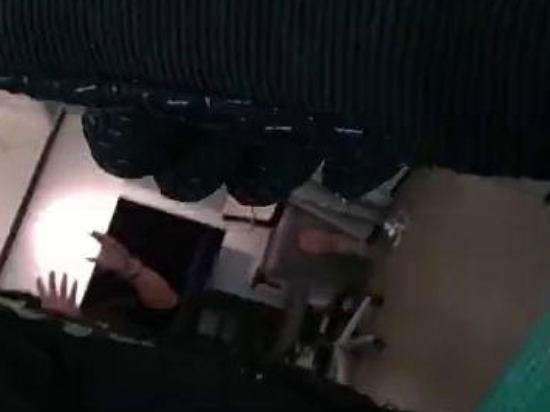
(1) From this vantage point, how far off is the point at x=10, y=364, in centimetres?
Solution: around 61.4 centimetres
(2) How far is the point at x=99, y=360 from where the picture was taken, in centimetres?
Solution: around 67.1 centimetres
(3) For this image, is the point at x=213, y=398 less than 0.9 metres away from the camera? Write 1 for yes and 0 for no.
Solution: 1
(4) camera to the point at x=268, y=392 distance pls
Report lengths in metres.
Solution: around 0.696 metres
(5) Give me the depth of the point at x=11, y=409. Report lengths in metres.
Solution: around 0.571 metres
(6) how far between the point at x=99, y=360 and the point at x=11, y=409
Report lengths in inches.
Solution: around 4.7 inches
